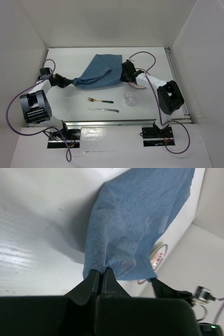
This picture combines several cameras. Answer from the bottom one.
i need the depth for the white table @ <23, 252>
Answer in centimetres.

around 17.7 cm

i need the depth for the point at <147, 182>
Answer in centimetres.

around 26.4 cm

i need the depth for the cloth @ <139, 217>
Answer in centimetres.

around 30.9 cm

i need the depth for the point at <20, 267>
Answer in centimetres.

around 18.6 cm

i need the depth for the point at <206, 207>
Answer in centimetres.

around 72.3 cm

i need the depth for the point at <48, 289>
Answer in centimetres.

around 24.9 cm

